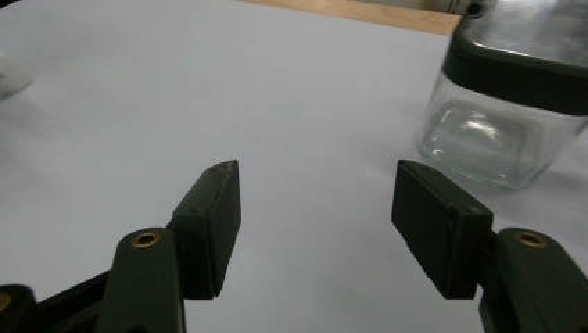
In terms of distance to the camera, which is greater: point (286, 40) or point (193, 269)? point (286, 40)
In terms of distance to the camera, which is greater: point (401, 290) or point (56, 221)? point (56, 221)
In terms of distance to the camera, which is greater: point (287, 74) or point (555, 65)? point (287, 74)
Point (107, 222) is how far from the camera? about 20 cm
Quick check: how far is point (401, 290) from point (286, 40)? about 26 cm
